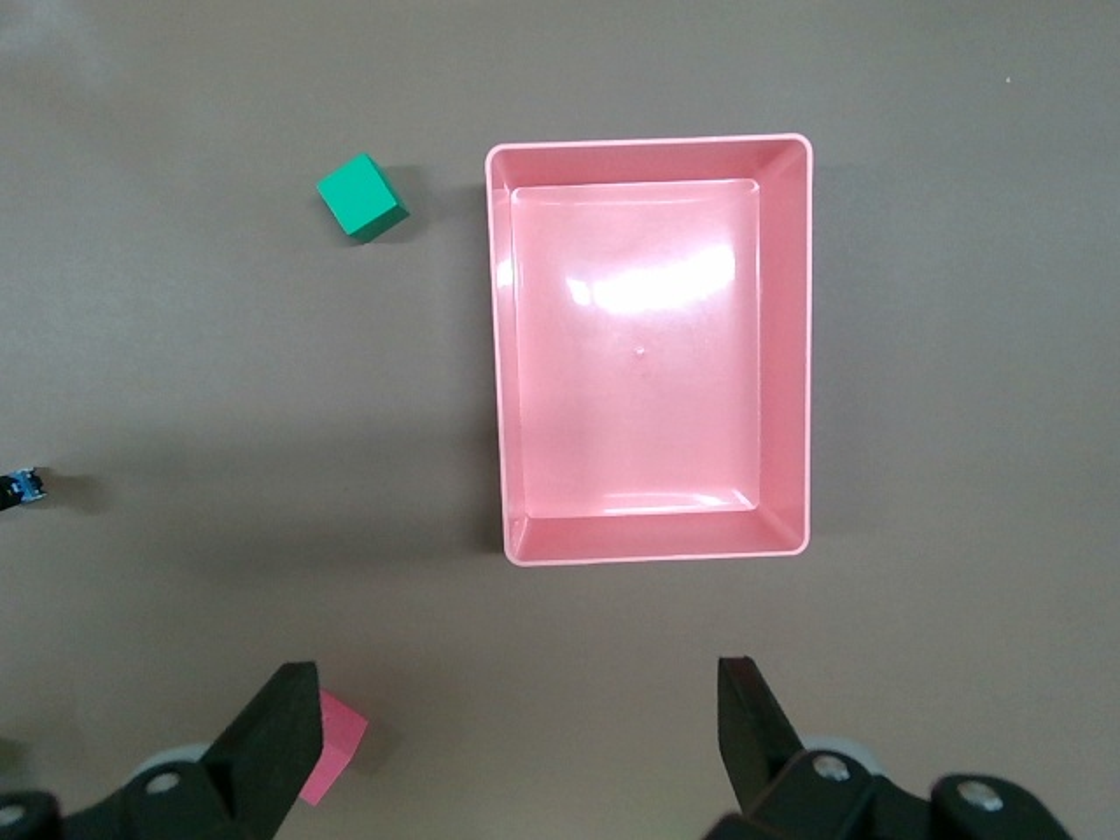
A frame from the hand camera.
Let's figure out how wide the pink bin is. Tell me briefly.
The pink bin is approximately 25.1 centimetres in width.

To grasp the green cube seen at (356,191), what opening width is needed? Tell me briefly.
The breadth of the green cube seen at (356,191) is about 5.0 centimetres.

